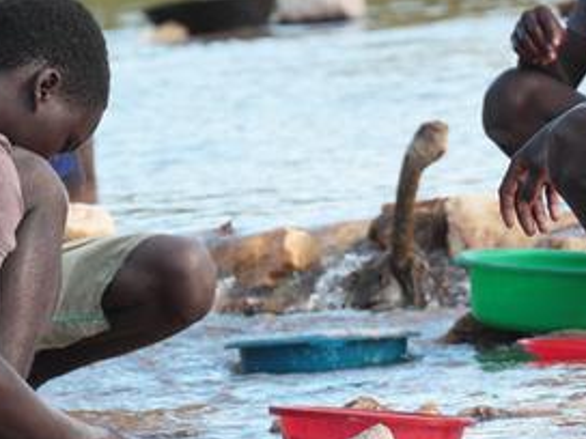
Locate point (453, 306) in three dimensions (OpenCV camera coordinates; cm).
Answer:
(41, 22, 1262)

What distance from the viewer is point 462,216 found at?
1281 cm

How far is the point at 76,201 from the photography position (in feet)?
49.5

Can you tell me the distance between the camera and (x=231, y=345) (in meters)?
11.1

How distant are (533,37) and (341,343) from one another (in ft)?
3.37

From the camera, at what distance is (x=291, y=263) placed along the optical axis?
1301 centimetres

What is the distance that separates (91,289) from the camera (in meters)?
9.40

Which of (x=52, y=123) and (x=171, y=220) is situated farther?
(x=171, y=220)

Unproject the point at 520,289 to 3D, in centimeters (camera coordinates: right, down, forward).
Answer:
(51, 16, 1109)

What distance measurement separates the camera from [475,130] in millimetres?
16719

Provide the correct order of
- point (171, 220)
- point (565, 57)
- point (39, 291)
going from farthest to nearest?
point (171, 220), point (565, 57), point (39, 291)

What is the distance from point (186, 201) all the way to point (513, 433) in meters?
6.32

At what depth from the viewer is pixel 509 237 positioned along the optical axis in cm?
1272

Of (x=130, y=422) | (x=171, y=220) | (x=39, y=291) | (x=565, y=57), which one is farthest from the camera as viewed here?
(x=171, y=220)

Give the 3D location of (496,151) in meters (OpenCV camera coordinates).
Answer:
(0.65, -0.22, 15.69)

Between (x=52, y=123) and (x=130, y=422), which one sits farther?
(x=130, y=422)

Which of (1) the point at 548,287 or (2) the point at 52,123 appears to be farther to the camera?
(1) the point at 548,287

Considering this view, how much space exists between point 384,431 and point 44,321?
77 centimetres

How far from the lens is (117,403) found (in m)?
10.8

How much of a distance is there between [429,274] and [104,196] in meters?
3.53

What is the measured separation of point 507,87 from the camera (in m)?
11.8

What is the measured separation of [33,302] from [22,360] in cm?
10

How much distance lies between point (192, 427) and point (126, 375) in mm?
1457
